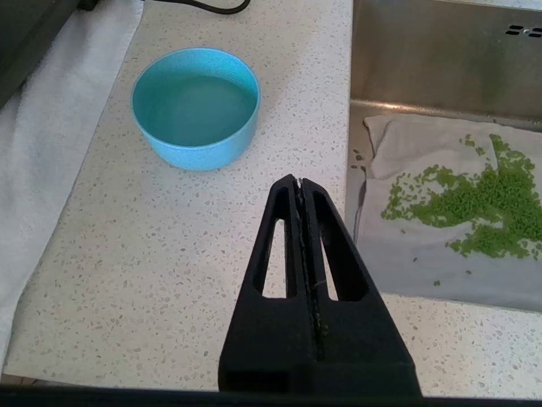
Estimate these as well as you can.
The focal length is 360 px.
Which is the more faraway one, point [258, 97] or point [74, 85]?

point [74, 85]

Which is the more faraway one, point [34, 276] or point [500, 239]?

point [500, 239]

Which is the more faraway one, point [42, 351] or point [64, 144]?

point [64, 144]

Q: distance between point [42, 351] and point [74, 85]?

~9.7 in

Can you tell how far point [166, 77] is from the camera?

~13.1 in

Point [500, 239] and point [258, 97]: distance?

~16.2 in

